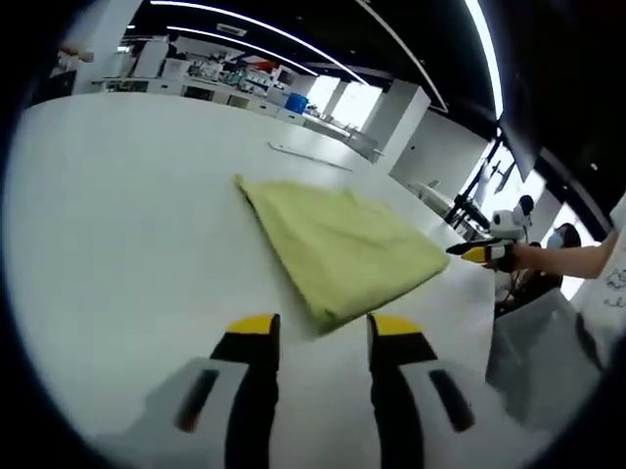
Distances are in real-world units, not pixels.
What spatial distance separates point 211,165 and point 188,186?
0.249 feet

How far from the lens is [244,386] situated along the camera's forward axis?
0.05 metres

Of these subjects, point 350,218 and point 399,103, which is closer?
point 350,218

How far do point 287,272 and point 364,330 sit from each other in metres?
0.08

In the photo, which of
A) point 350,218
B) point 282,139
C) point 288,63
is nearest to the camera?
point 350,218

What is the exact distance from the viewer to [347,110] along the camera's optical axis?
5871mm

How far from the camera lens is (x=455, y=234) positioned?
71.1 centimetres

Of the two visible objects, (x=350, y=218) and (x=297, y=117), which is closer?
(x=350, y=218)

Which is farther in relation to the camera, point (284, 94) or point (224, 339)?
point (284, 94)

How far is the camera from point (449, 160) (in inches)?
166.54

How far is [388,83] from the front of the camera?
4.58 m

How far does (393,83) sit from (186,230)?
548.0 cm

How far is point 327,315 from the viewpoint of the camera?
14.4 cm

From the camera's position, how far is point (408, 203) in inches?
26.23

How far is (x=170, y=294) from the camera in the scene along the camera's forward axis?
0.10 m

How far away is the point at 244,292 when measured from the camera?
133mm

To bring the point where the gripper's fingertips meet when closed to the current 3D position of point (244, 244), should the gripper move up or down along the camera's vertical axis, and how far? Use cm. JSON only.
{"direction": "up", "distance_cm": 3.7}

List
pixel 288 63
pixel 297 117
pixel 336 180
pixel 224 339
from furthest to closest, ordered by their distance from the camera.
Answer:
pixel 288 63 > pixel 297 117 > pixel 336 180 > pixel 224 339

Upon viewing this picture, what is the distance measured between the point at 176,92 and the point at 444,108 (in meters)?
5.49

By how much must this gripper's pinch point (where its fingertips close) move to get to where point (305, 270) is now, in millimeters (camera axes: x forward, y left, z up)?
(50, 11, 16)

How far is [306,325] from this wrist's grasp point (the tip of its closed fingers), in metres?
0.02

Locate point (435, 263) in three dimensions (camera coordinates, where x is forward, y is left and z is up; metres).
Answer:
(0.338, -0.212, -0.063)

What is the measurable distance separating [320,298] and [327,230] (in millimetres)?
107

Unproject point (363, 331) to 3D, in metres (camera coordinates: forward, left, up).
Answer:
(0.151, -0.034, -0.083)

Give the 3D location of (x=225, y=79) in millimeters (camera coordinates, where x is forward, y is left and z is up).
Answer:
(4176, 2705, 4208)

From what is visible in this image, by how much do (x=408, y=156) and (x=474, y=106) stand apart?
7.824ft

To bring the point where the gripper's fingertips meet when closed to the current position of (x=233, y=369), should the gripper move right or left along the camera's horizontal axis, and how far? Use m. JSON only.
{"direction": "left", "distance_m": 0.031}
